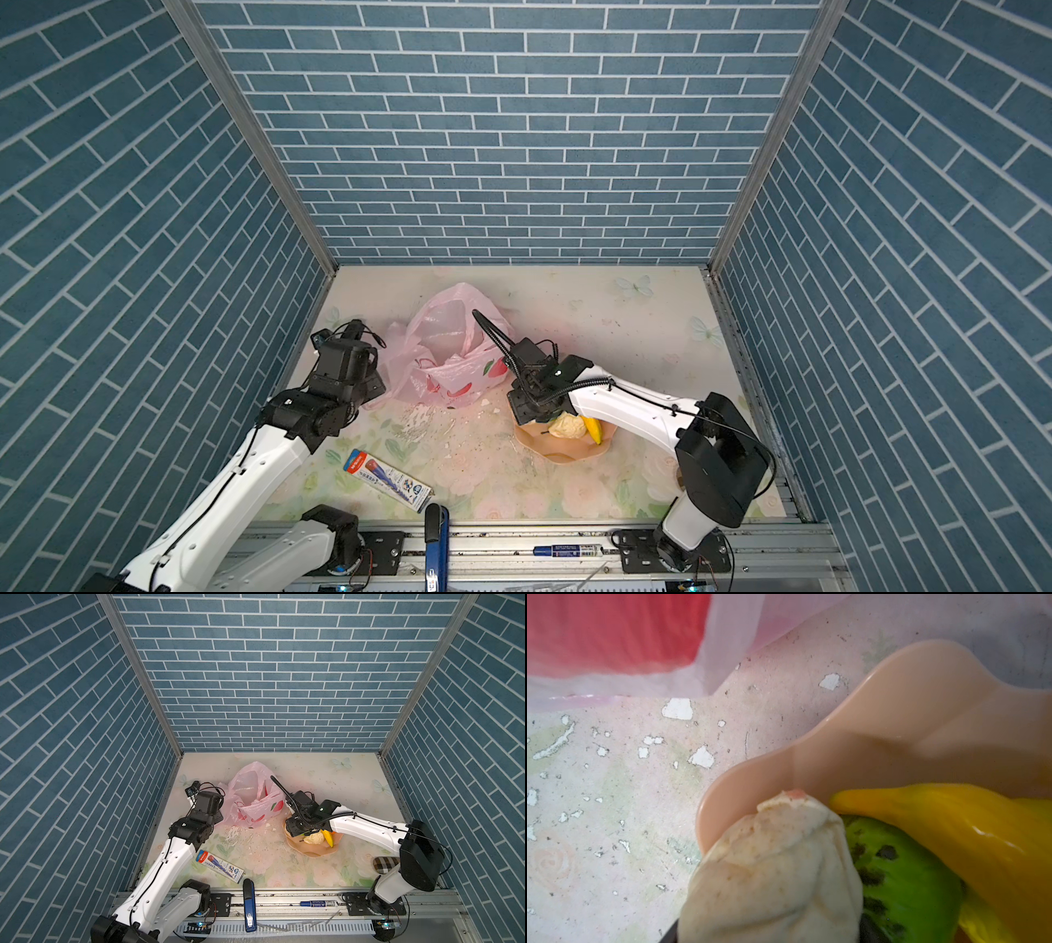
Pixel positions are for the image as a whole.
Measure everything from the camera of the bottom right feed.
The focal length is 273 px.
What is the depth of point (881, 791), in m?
0.113
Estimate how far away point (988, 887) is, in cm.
8.8
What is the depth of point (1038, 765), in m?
0.127
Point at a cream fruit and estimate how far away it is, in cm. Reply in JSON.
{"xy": [774, 889], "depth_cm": 7.5}
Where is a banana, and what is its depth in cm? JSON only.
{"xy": [984, 848], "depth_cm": 8.8}
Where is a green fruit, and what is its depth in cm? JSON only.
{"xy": [908, 889], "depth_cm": 9.9}
